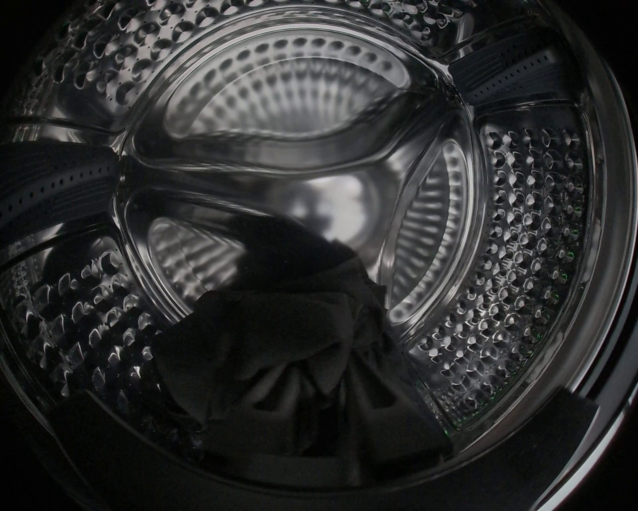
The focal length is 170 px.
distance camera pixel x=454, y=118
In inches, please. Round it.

approximately 6 inches

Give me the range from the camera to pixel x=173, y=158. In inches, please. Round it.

approximately 5 inches

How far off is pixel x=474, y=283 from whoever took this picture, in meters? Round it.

approximately 0.21 meters

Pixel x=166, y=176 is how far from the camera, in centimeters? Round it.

approximately 13 centimeters

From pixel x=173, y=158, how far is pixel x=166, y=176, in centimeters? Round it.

approximately 2 centimeters

